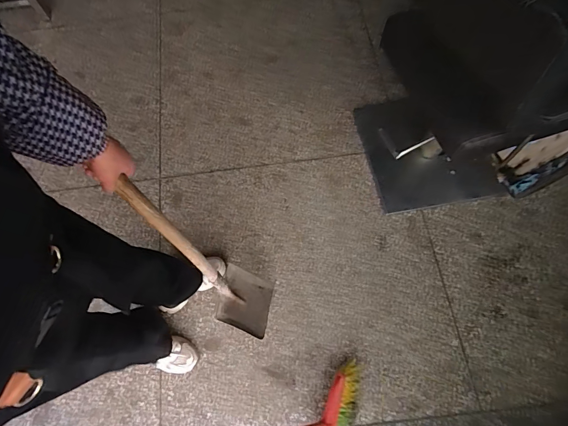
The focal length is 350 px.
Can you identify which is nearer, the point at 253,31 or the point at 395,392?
the point at 395,392

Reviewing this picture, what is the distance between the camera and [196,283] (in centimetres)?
112.2

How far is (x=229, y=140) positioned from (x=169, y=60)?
1.741 ft

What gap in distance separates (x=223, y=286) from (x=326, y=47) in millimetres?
1155

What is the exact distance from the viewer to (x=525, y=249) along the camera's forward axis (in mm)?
1252

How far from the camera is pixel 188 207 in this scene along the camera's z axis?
1281 millimetres

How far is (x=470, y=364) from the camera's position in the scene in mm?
1108

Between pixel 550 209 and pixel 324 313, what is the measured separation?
90.3 cm

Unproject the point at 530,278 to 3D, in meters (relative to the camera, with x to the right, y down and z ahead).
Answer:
(0.810, 0.215, 1.212)

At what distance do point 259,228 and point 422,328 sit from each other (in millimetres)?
621

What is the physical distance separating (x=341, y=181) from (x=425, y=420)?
31.22 inches

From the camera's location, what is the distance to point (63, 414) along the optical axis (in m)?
1.02

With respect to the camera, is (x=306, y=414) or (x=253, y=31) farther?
(x=253, y=31)

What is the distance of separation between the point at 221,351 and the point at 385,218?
0.72 metres

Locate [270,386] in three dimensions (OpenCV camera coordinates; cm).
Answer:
(-4.2, 52.3, 106.0)

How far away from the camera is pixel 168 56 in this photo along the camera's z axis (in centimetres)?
155.0

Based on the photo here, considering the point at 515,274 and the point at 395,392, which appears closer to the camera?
the point at 395,392

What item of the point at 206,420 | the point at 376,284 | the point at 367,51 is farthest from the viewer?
the point at 367,51

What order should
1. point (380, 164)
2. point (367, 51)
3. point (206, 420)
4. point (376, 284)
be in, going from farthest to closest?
point (367, 51)
point (380, 164)
point (376, 284)
point (206, 420)

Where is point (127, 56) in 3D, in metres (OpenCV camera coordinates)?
(-0.708, -0.708, 1.549)

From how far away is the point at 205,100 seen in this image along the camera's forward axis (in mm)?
1450

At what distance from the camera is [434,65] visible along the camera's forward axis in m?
0.94

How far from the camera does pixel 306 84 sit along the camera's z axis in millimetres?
1470
